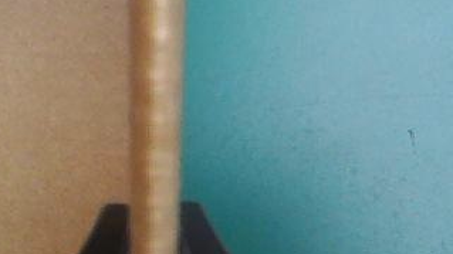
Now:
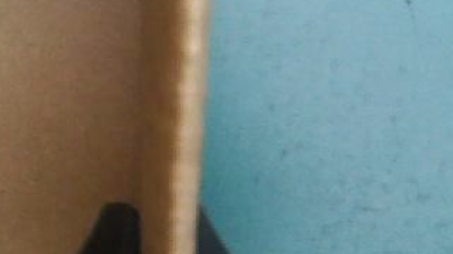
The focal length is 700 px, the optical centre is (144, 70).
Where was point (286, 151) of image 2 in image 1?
[314, 229]
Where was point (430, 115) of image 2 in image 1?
[424, 214]
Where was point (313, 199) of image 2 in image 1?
out of view
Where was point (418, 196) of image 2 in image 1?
out of view
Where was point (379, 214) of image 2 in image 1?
out of view
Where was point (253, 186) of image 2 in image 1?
[289, 252]
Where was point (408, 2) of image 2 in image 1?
[410, 132]
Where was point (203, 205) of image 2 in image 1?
out of view
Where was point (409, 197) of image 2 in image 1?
out of view
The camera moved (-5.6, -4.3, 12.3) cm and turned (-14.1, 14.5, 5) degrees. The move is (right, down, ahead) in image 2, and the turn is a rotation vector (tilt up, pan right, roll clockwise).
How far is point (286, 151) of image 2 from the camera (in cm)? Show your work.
Same point in image 1: (314, 229)
Lens distortion: small
Corrected for the turn = (314, 229) rotated by (14.1, -14.5, -5) degrees = (136, 44)
Parallax in x = 136 - 286 = -150 px
Pixels from centre = 136 - 144 = -8 px
Depth = (focal length · move right - pixels from centre · move ahead) / parallax = (700 · (-5.6) - (-8) · 12.3) / (-150) = (-3920 - (-98.4)) / (-150) = -3821.6 / (-150) = 25.5 cm
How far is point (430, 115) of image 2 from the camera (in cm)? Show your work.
Same point in image 1: (424, 214)
Lens distortion: small
Corrected for the turn = (424, 214) rotated by (14.1, -14.5, -5) degrees = (234, 20)
Parallax in x = 234 - 430 = -196 px
Pixels from centre = 234 - 144 = 90 px
Depth = (focal length · move right - pixels from centre · move ahead) / parallax = (700 · (-5.6) - 90 · 12.3) / (-196) = (-3920 - 1107) / (-196) = -5027 / (-196) = 25.6 cm
